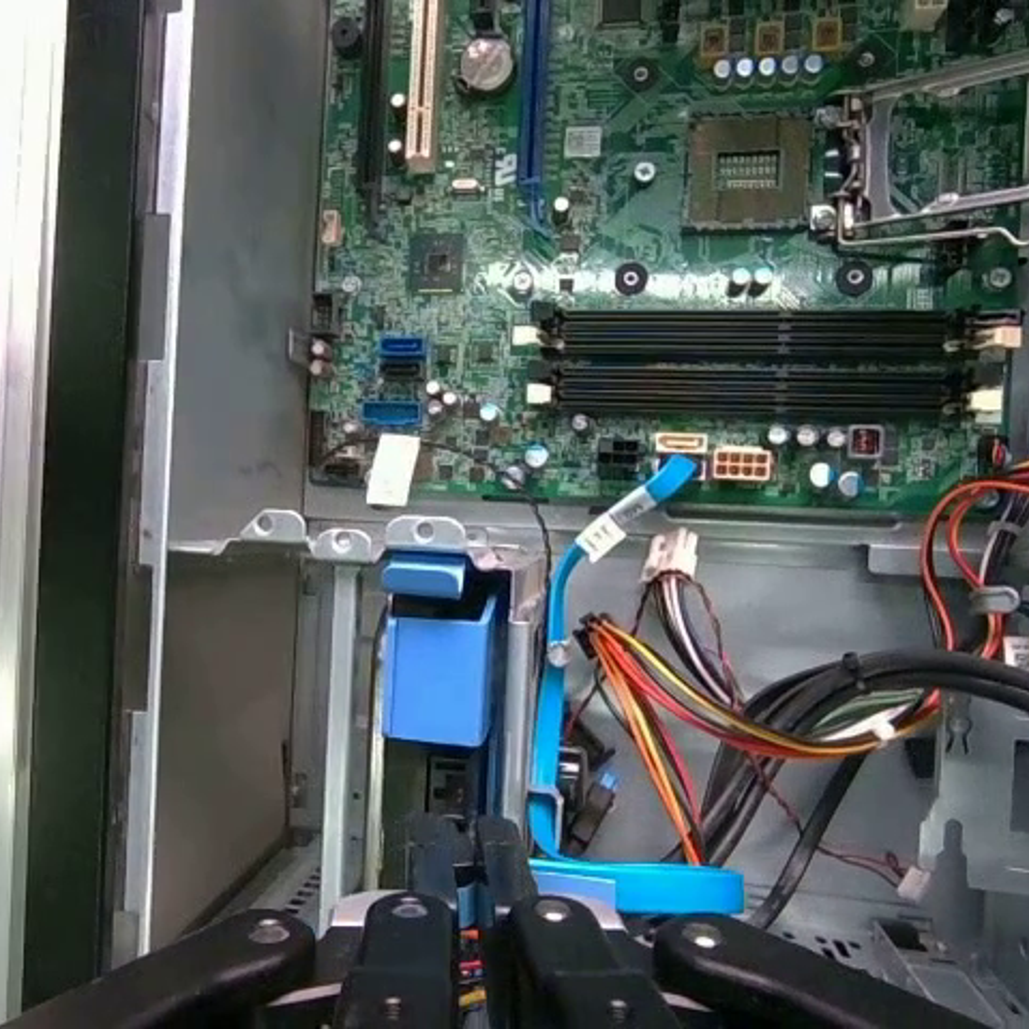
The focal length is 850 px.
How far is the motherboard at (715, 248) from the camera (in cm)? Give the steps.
True size ≈ 24.3 cm
Endpoints: (320, 234), (1021, 260)
Apparent size = √((1021 − 320)² + (260 − 234)²) = 701 px
Depth = focal length × true size ÷ apparent size = 850 × 24.3 ÷ 701 = 29.5 cm
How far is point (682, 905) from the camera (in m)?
0.160
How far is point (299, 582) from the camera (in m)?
0.345
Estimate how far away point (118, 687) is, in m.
0.182
